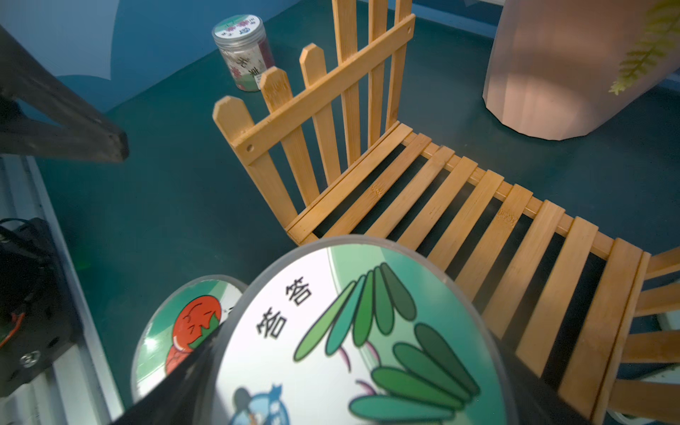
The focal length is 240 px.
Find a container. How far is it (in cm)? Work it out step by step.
Position in the image: (239, 34)
Edge pixels: (226, 62), (268, 41)
Apparent size = √((268 − 226)² + (62 − 41)²) = 47 px
Real size ≈ 7.7 cm
Distance = focal length × real size / apparent size = 240 × 7.7 / 47 = 39.3 cm
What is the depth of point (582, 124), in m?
0.285
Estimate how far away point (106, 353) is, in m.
0.235
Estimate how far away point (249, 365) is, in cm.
6.6
